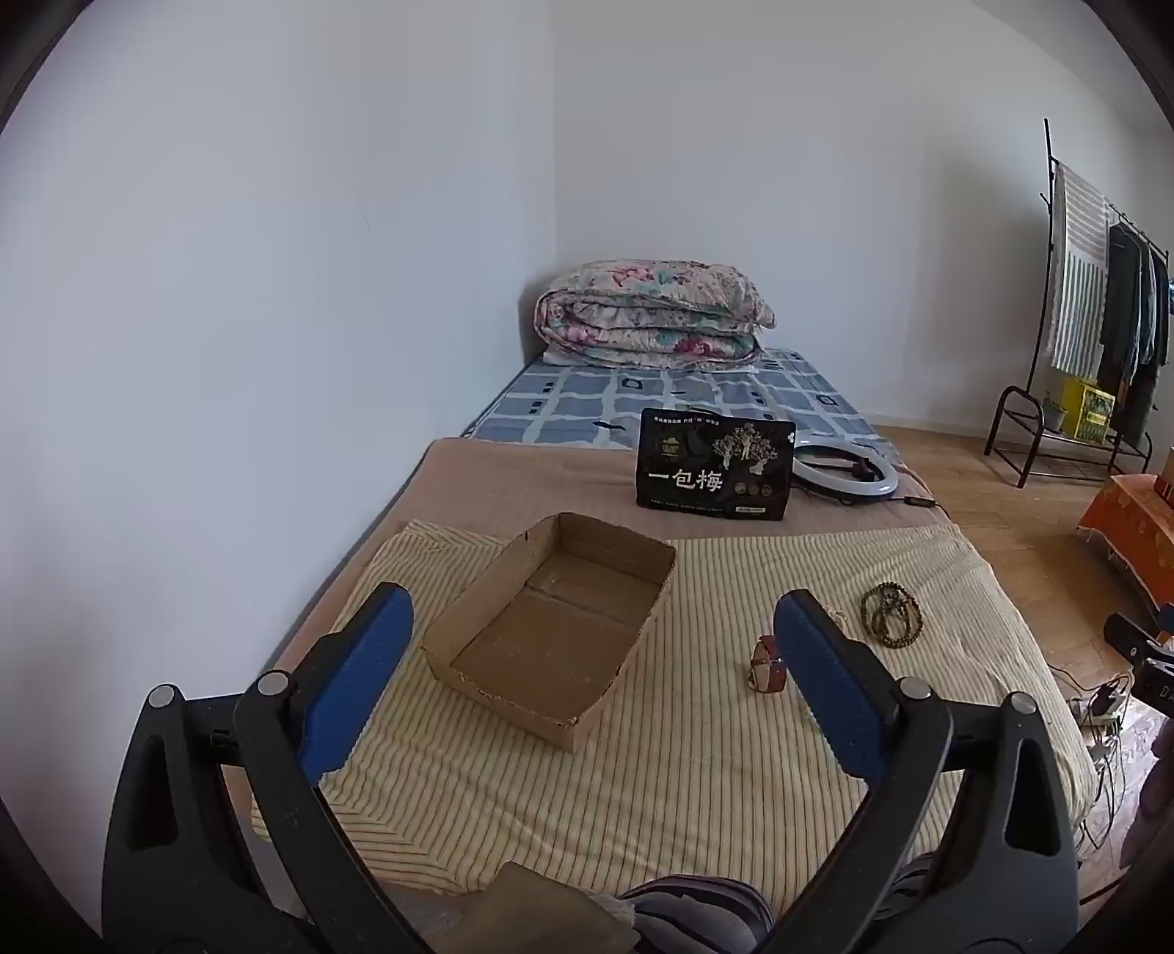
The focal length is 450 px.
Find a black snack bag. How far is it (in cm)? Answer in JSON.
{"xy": [698, 461], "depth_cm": 65.5}
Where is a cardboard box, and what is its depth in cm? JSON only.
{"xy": [540, 637], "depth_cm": 45.5}
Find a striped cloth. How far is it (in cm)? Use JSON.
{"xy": [698, 773], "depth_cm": 31.7}
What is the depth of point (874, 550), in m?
0.564
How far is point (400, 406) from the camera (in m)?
0.710
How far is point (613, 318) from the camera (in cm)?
133.0
